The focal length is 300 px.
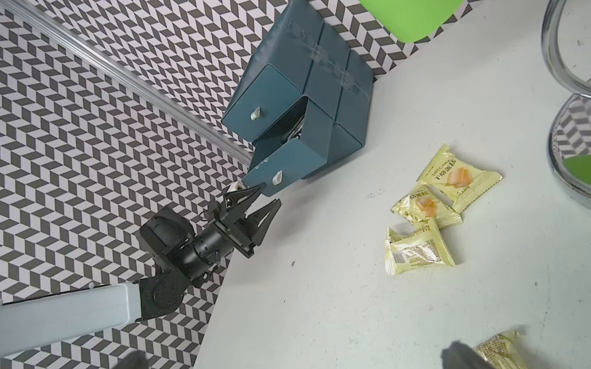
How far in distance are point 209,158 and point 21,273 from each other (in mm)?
561

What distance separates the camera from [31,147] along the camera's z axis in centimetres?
67.2

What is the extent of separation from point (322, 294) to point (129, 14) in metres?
0.724

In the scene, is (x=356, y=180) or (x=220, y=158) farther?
(x=220, y=158)

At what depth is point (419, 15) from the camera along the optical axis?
24.6cm

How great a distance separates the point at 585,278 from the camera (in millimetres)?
236

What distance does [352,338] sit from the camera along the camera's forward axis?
364 millimetres

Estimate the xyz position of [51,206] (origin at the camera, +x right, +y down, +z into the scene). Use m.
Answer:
(-0.592, 0.051, 0.672)

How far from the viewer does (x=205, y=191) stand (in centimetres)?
95.1

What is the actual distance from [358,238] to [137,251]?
63.1cm

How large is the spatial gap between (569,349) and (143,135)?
942mm

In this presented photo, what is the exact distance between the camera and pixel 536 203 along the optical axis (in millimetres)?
286

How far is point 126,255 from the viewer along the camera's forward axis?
0.756 meters

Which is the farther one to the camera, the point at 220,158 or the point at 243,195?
the point at 220,158

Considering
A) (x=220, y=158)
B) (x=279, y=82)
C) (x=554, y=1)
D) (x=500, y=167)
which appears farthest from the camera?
(x=220, y=158)

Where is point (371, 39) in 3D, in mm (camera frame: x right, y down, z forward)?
(150, -271, 610)

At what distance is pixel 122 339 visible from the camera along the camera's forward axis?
0.691m

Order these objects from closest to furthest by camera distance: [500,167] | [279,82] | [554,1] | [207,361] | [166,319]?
[554,1] → [500,167] → [279,82] → [207,361] → [166,319]

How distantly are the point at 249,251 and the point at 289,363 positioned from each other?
0.172 metres

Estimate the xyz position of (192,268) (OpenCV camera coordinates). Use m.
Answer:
(-0.182, 0.137, 0.506)

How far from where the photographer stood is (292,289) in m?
0.503

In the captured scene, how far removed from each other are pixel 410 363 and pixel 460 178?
18.8cm

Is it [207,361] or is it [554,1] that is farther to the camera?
[207,361]
